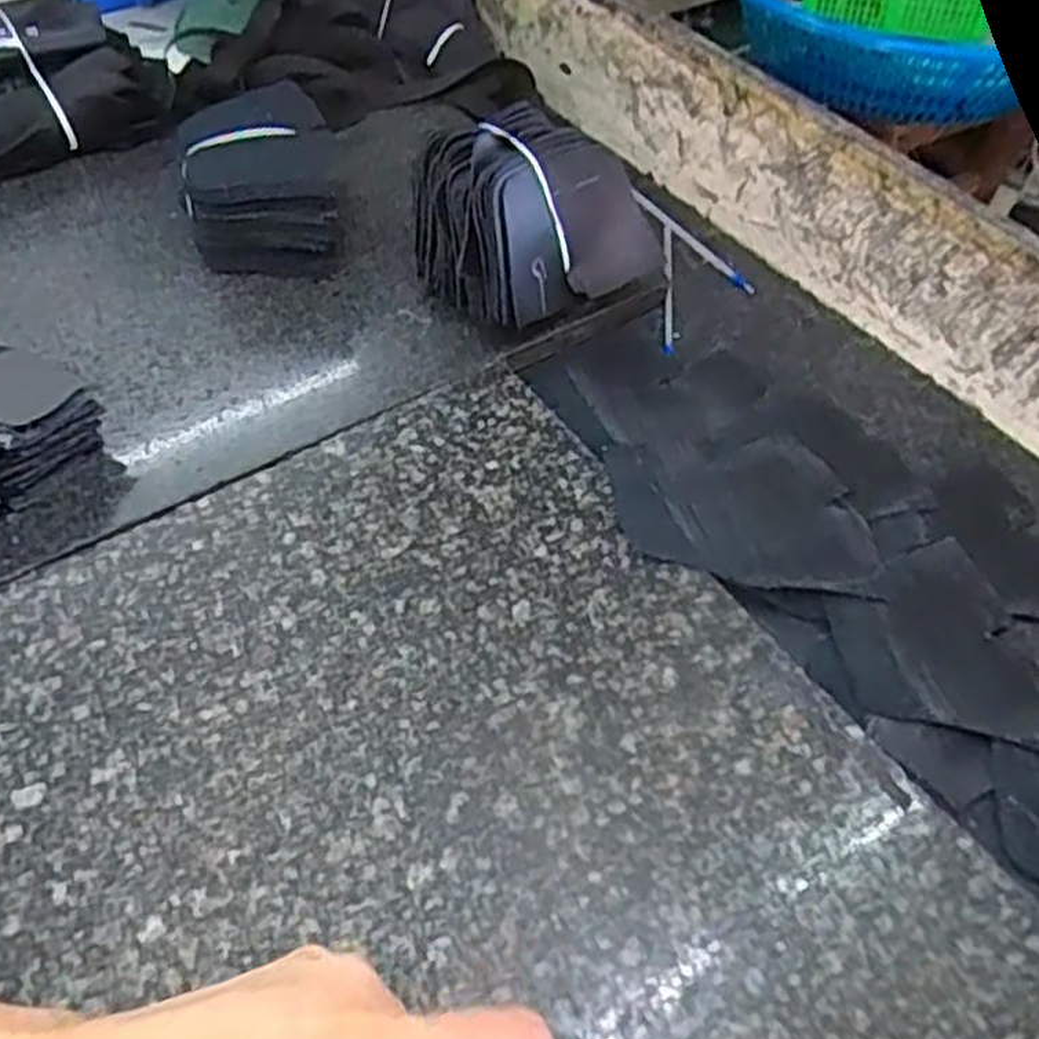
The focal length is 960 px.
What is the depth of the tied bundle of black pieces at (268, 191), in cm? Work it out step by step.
Edges: (277, 83), (277, 277)
Physical span ≈ 11.1 cm
Span in the image = 277 - 83 = 194 px
Distance from the camera = focal length * physical span / span in the image = 960 * 11.1 / 194 = 54.9 cm
